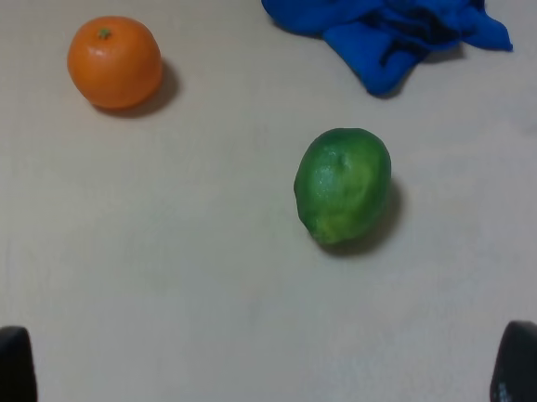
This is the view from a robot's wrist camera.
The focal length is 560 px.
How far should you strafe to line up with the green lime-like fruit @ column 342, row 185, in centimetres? 6.0 cm to the right
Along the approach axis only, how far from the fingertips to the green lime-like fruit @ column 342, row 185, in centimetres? 24.0 cm
